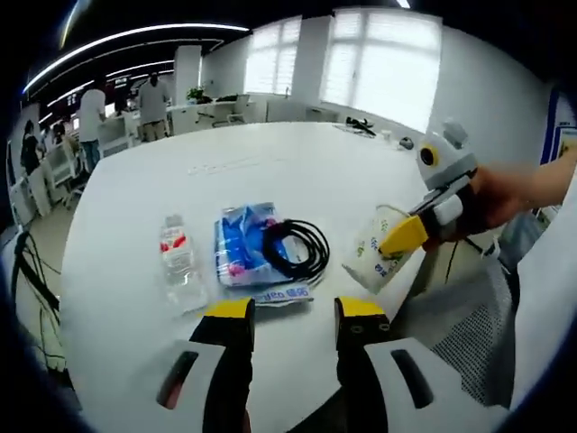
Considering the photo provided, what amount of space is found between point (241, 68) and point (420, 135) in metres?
4.58

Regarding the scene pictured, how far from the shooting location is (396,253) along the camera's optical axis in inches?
6.54

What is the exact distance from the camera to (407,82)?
165.8 cm

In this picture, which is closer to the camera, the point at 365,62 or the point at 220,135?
the point at 220,135

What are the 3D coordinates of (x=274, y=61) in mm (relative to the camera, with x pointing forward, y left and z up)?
(3071, 425, 3241)

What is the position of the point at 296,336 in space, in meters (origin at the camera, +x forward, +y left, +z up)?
(0.204, -0.002, -0.152)

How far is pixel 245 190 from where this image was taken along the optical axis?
1.504 ft

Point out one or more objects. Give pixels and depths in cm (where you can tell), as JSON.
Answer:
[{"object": "white table", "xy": [270, 172], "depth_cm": 56.1}, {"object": "blue packet", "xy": [241, 252], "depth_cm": 26.9}, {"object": "clear bottle", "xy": [180, 267]}, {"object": "coiled black cable", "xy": [298, 249]}, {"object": "white paper cup", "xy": [377, 260], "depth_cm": 16.9}, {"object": "grey mesh chair", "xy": [465, 338]}]

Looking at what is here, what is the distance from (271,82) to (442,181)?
4280mm

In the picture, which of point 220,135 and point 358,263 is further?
point 220,135

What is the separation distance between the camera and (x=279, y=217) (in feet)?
1.19

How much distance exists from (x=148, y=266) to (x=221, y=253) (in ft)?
0.46

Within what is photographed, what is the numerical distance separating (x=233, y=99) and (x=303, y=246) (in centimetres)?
378.0

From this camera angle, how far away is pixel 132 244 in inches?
10.35

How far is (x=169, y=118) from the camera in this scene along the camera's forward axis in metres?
2.30

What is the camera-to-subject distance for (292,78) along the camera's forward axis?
2.94m

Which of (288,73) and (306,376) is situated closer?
(306,376)

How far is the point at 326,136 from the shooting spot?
109.6 centimetres
